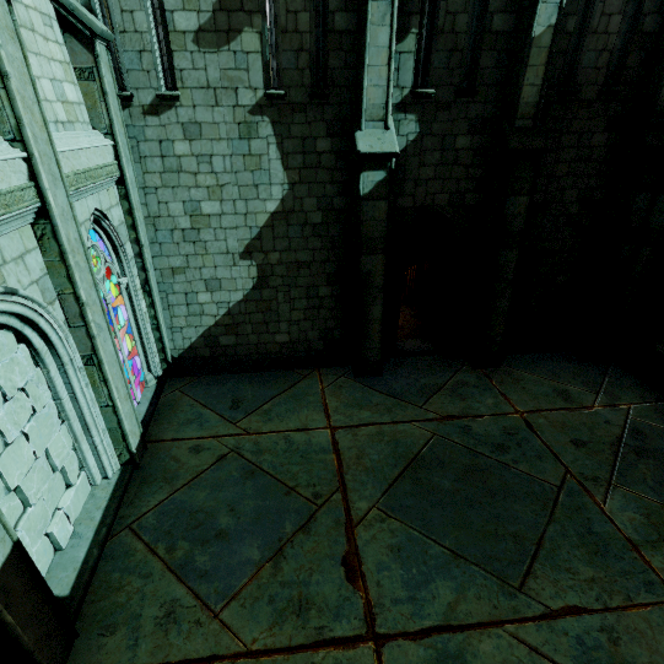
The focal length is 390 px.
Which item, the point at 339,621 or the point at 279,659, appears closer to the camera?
the point at 279,659

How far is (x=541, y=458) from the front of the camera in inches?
304

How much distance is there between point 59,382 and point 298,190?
610 centimetres

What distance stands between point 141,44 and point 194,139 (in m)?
1.73

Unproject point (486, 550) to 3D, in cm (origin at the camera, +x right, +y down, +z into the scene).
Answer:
(237, 336, 599)

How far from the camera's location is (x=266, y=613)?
5.08 m

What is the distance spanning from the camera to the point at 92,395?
6.31m

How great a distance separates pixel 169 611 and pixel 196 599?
362mm

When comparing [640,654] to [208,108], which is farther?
[208,108]

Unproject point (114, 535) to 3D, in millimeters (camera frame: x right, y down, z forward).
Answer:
(-3506, 3288, 6016)

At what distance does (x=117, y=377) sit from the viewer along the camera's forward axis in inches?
261

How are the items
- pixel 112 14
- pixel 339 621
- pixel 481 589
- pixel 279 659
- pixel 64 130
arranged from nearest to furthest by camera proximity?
pixel 279 659 < pixel 339 621 < pixel 481 589 < pixel 64 130 < pixel 112 14

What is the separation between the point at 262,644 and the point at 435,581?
8.28 feet

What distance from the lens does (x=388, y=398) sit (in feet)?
30.7

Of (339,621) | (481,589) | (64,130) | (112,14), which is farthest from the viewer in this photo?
(112,14)

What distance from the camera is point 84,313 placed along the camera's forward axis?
18.8 feet

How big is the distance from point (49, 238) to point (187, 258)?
397 cm

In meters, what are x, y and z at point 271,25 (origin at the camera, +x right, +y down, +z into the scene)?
(-1.52, -7.58, 10.08)

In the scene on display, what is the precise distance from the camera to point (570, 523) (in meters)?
6.45

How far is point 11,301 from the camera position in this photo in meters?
4.65

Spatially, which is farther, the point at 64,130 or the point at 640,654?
the point at 64,130

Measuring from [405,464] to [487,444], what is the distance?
1.84 meters

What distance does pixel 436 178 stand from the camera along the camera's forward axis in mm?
9317
